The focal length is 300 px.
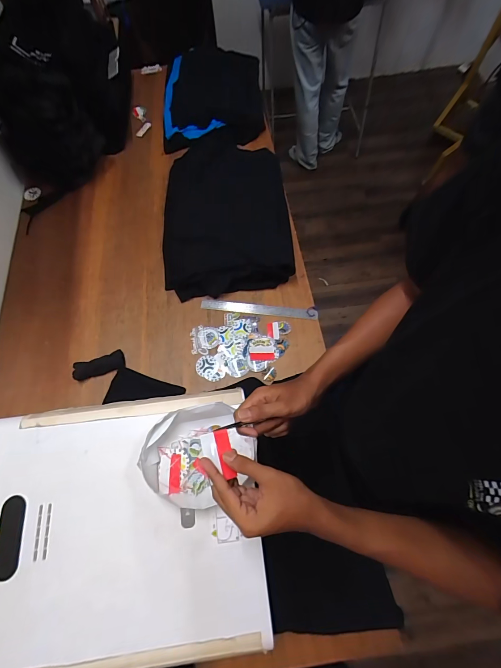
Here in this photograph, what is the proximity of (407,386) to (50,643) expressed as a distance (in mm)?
714

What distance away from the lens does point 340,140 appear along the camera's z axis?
7.562 feet

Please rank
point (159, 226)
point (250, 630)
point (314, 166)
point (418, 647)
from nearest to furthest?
point (250, 630) < point (159, 226) < point (418, 647) < point (314, 166)

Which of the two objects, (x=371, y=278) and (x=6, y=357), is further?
(x=371, y=278)

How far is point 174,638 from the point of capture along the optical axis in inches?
18.26

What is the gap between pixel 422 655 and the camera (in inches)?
46.40

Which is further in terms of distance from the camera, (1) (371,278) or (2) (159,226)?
(1) (371,278)

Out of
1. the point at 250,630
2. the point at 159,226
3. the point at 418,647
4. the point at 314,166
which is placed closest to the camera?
the point at 250,630

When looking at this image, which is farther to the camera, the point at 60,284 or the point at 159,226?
the point at 159,226

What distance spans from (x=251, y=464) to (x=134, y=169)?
3.576 ft

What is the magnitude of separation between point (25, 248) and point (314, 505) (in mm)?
1094

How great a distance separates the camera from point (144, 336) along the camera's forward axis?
33.33 inches

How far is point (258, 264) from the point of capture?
82.7 centimetres

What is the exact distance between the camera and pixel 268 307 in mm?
860

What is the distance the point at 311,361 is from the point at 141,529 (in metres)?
0.518

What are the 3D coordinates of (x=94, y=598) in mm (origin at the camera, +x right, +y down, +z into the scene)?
(-248, 418, 481)

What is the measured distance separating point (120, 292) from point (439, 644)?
1725 mm

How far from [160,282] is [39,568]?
0.676 metres

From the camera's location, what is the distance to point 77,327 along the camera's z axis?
2.768 feet

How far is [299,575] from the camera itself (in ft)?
1.853

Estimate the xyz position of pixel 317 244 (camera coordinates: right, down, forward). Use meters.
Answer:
(0.426, -0.571, 1.935)

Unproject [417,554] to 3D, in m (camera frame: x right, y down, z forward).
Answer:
(0.188, 0.249, 0.343)

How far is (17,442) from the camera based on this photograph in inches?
22.50
